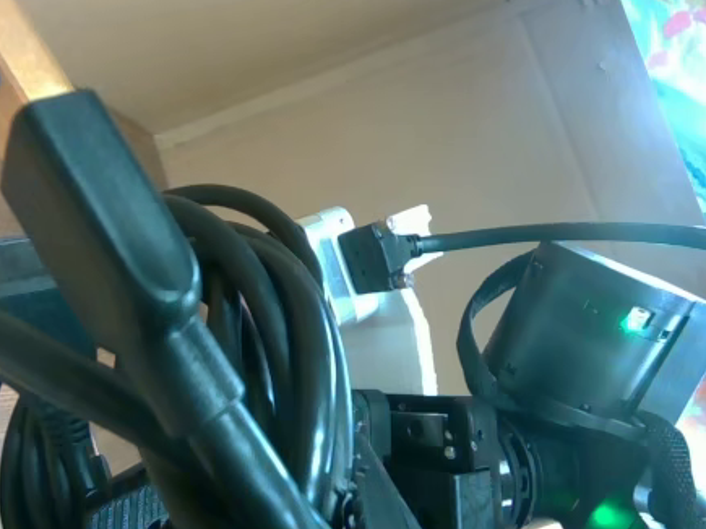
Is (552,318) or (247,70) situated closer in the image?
(552,318)

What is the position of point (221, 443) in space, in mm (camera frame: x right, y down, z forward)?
(-16, 22, 63)

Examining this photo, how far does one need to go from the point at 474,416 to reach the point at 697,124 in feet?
8.529

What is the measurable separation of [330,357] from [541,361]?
14.4 centimetres

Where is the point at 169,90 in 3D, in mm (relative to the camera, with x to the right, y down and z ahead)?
(-272, -259, 757)

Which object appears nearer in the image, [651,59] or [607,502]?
[607,502]

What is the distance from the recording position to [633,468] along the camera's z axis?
0.211 metres

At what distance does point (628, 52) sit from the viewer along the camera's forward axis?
2.789 feet

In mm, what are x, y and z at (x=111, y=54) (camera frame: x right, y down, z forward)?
(-297, -258, 618)

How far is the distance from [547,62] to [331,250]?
2.656ft

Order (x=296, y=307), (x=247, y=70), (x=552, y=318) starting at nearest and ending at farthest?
1. (x=296, y=307)
2. (x=552, y=318)
3. (x=247, y=70)

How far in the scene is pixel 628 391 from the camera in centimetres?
20.4

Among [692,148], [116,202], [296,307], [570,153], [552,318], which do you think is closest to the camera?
[116,202]

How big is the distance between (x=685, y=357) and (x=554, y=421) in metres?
0.055

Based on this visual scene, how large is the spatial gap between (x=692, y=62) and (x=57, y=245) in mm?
2752

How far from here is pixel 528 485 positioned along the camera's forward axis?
0.643 feet

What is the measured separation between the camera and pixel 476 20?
2.848 feet

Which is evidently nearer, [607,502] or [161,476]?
[161,476]

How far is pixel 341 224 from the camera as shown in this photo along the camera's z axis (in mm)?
188

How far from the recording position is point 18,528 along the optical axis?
0.114m

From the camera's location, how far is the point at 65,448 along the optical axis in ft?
0.406

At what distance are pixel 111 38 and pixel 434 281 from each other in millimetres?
575

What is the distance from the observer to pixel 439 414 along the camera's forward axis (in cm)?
15.6
